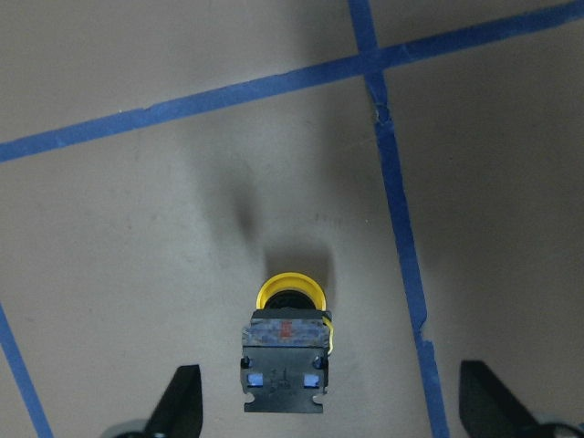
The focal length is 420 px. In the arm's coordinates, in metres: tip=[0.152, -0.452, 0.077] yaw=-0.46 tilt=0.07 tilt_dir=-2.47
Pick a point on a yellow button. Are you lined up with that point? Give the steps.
Yellow button: pixel (285, 342)
Going straight down, the gripper lands at: (326, 358)
Offset right in the picture ≈ -0.017 m
Offset up in the picture ≈ 0.006 m
Picture right, in the arm's axes = (cos(yaw), sin(yaw)) = (cos(-0.46), sin(-0.46)) = (0.896, -0.444)
Picture up, in the arm's axes = (-sin(yaw), cos(yaw)) = (0.444, 0.896)
Move = offset right * picture right + offset up * picture up = -0.017 * (0.896, -0.444) + 0.006 * (0.444, 0.896) = (-0.013, 0.013) m
Goal = tip + move = (0.152, -0.452) + (-0.013, 0.013) = (0.139, -0.439) m
Length of the move = sqrt((-0.013)^2 + 0.013^2) = 0.018 m
Lined up (within 0.02 m)? 0.018 < 0.02, so yes
